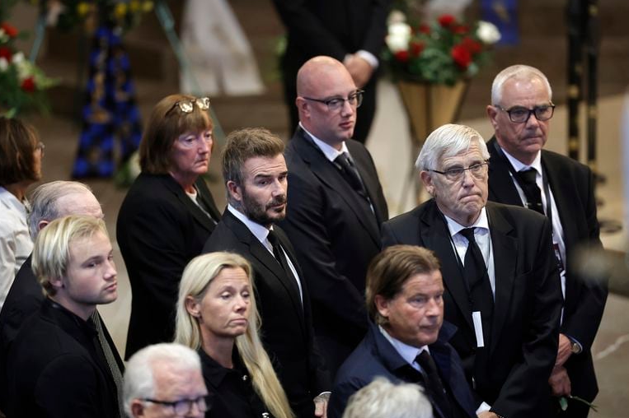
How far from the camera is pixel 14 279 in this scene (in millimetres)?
9389

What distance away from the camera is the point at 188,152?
1036 cm

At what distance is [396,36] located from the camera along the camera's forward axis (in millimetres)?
16671

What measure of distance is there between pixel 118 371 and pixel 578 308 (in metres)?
2.08

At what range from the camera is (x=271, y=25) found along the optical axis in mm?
25169

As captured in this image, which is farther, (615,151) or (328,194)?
(615,151)

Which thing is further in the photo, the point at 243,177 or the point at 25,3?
the point at 25,3

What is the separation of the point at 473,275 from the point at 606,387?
387 centimetres

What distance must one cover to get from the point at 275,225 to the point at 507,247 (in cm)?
119

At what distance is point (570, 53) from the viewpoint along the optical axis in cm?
1624

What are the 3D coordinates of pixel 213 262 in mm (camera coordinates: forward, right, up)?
(8125, -317, -167)

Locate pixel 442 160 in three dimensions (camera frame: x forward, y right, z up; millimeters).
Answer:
(9040, 447, 169)

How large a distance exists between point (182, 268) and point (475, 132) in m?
1.58

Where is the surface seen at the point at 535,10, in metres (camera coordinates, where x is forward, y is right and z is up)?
(25.44, 2.18, 1.96)

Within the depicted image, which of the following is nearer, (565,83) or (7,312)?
(7,312)

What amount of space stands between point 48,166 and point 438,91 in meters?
4.78

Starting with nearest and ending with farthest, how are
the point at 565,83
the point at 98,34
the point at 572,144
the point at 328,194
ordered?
1. the point at 328,194
2. the point at 572,144
3. the point at 98,34
4. the point at 565,83

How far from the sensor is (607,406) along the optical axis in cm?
1229

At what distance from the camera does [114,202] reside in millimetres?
18389

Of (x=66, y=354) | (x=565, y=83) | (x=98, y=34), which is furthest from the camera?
(x=565, y=83)

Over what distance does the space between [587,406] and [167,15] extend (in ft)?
39.7

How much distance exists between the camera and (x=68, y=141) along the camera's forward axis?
22.3m

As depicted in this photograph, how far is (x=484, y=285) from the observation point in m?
8.99
